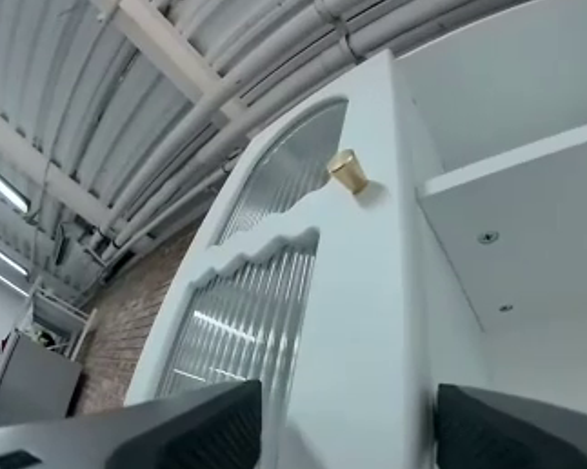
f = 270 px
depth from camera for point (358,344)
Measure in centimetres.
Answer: 10.4
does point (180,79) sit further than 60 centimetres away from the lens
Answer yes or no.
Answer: Yes
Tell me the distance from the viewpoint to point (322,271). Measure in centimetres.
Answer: 14.7
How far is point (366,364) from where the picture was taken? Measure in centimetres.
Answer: 9.6
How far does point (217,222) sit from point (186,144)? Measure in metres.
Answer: 1.234
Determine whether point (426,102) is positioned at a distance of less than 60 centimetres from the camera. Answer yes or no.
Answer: Yes
